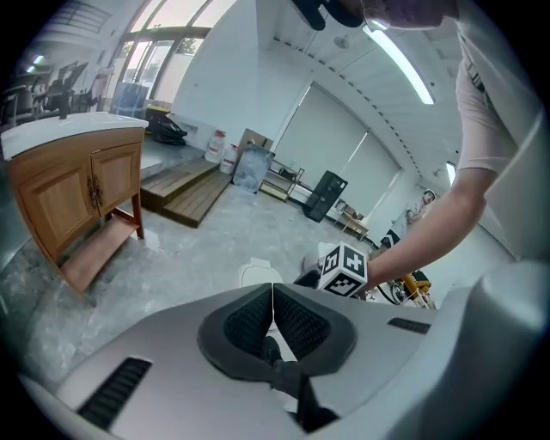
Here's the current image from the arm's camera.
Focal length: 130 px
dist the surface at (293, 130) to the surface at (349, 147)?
1.43 m

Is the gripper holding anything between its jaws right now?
No, nothing

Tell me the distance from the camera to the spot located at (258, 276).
0.53 m

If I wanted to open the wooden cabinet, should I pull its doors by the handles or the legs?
Handles

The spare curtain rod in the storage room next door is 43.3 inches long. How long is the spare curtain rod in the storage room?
43.3 inches

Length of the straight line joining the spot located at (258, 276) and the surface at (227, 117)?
2.79 m

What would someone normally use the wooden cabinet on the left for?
It is normally used for storing things behind its doors.

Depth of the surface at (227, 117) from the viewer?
2.02 m

